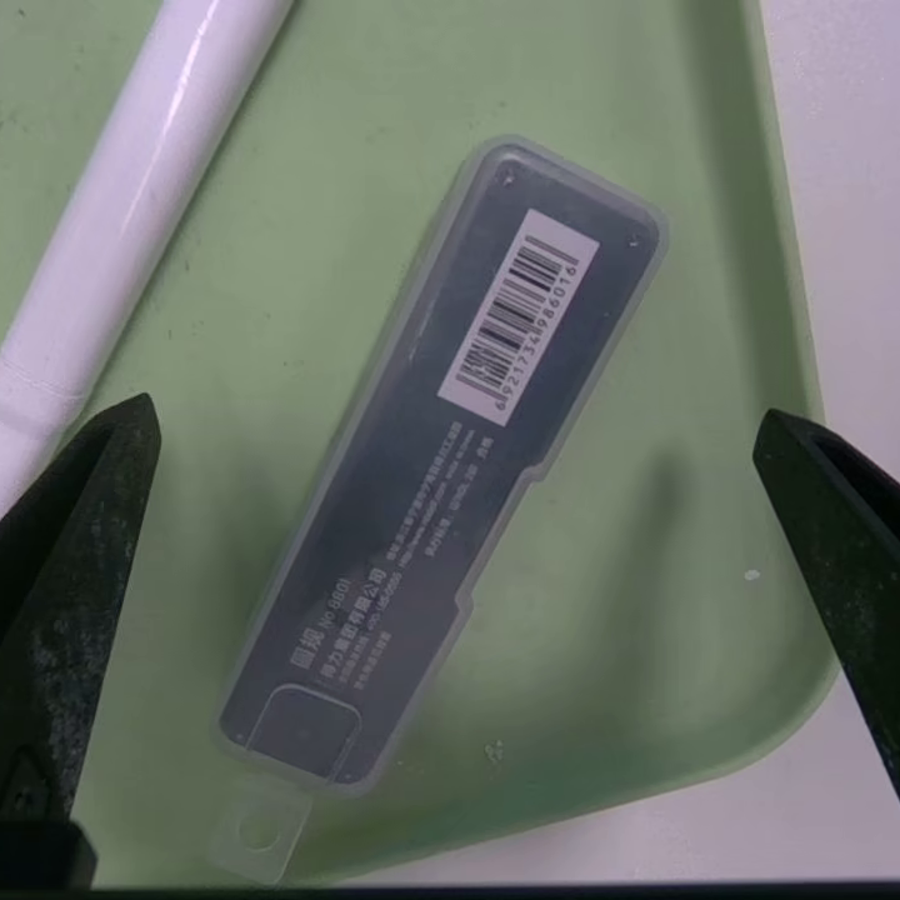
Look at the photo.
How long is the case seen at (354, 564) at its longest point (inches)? The object referred to as the case seen at (354, 564) is roughly 4.9 inches long.
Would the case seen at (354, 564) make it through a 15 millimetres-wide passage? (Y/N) N.
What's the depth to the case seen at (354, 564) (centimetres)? Relative to the camera, the case seen at (354, 564) sits at a depth of 14.7 centimetres.
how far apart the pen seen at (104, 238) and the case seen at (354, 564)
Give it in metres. distance from the pen seen at (104, 238) to the case seen at (354, 564) is roughly 0.070 metres
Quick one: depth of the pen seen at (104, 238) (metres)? The pen seen at (104, 238) has a depth from the camera of 0.129 metres.
